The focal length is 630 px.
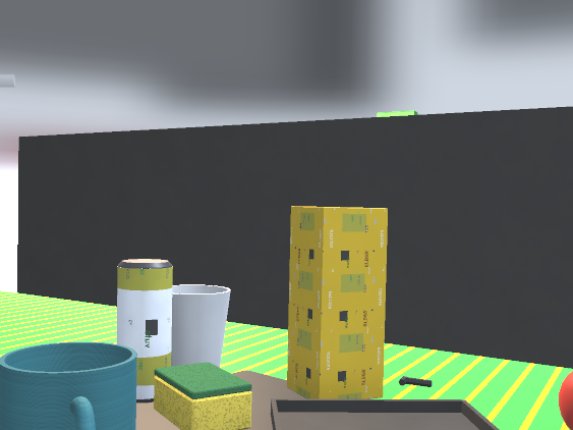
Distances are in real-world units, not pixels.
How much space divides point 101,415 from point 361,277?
1.071 ft

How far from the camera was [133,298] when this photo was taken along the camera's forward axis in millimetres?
596

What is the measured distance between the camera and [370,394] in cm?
63.4

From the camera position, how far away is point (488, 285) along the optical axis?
962mm

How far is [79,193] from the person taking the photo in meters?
1.392

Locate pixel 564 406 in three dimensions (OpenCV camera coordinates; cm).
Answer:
(23.1, 15.9, 53.1)

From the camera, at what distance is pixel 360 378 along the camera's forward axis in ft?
2.060

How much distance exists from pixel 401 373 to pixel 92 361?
0.427 meters

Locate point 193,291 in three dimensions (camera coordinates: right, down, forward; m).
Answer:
(-0.104, 0.086, 0.710)

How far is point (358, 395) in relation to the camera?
2.058ft

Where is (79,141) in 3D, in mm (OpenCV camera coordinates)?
(-455, -163, 1391)

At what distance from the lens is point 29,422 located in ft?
1.140

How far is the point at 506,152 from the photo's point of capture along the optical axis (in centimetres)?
94.9

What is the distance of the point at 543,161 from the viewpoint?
924 mm
